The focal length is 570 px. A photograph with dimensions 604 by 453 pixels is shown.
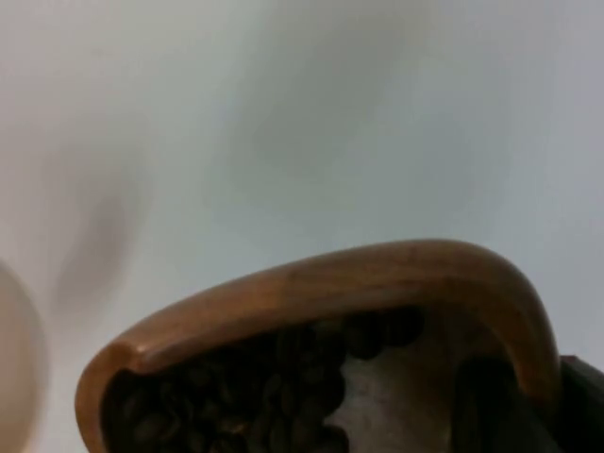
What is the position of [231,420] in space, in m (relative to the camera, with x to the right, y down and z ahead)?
(-0.015, 0.039, 0.127)

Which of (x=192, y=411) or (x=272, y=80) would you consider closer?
(x=192, y=411)

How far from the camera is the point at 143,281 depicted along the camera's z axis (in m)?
0.390

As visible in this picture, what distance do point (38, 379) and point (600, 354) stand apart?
14.95 inches

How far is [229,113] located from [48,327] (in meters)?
0.189

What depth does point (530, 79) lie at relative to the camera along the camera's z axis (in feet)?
1.309

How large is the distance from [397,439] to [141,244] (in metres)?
0.294

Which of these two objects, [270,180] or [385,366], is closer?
[385,366]

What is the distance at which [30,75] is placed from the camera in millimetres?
391

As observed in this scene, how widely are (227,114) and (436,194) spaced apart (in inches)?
6.03

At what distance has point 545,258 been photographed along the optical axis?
396 millimetres

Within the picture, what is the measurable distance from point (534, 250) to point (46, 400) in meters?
0.344

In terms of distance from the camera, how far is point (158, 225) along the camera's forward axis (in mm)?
391

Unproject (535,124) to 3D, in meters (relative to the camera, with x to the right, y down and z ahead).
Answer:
(0.161, -0.082, 0.398)

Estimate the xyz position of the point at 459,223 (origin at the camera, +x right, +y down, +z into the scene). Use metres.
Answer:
(0.109, -0.014, 0.396)

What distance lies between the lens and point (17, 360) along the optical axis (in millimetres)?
387

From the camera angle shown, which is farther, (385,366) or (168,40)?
(168,40)

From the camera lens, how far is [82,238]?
15.34 inches

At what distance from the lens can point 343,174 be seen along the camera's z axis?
1.295 ft

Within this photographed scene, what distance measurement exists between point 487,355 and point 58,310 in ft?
1.116

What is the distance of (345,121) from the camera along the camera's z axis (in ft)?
1.298
